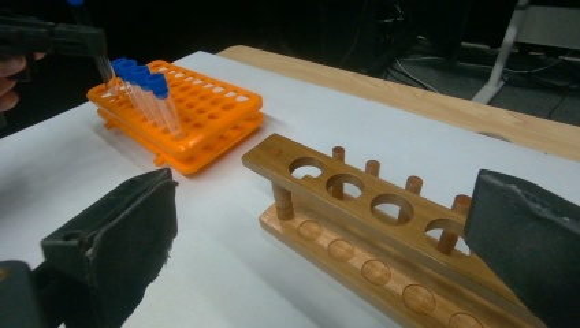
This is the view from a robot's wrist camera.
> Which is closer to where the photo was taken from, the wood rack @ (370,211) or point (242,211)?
That would be the wood rack @ (370,211).
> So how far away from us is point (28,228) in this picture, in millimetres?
298mm, roughly.
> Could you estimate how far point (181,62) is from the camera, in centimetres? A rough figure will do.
59cm from the camera.
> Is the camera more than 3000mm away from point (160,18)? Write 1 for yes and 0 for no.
0
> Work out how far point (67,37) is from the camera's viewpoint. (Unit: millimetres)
279mm from the camera.
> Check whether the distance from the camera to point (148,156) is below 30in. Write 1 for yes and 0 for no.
1
